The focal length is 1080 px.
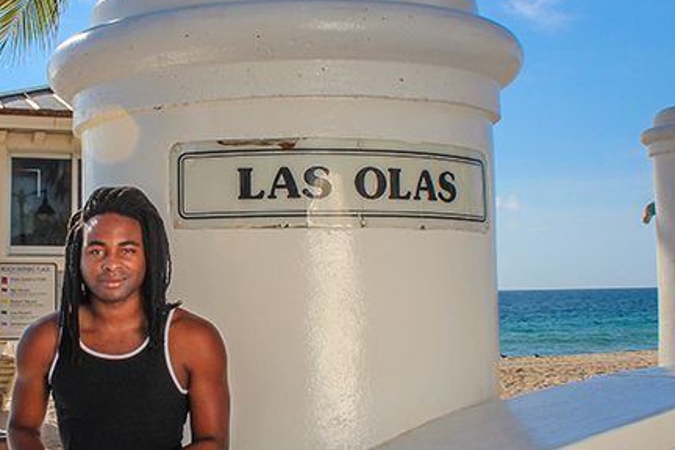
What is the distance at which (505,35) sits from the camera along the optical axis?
115 inches

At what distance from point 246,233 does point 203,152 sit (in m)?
0.23

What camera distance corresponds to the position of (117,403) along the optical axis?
2408 mm

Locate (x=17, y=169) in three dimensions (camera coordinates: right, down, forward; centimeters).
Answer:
(-369, -64, 1223)

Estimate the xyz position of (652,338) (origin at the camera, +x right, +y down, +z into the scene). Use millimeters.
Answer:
(16152, 5857, 57856)

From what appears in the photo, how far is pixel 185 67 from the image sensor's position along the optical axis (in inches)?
105

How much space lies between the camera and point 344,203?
8.68 ft

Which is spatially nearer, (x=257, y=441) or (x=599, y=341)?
(x=257, y=441)

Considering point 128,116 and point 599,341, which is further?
point 599,341

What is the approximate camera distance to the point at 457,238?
9.25ft

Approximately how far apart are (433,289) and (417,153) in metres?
0.34

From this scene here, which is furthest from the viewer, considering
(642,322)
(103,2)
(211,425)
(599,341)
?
(642,322)

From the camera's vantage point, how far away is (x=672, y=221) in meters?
5.00

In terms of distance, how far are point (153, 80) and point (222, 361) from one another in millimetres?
746

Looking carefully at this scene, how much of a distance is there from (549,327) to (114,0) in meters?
65.6

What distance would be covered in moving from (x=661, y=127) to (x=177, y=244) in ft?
9.68

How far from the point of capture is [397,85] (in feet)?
8.86

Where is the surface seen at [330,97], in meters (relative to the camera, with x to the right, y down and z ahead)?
(-0.02, -0.31, 2.65)

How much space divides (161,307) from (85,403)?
28 cm

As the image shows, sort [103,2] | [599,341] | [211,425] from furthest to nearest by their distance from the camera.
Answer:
[599,341]
[103,2]
[211,425]

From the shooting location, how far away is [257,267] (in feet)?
8.65

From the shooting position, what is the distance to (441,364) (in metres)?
2.78
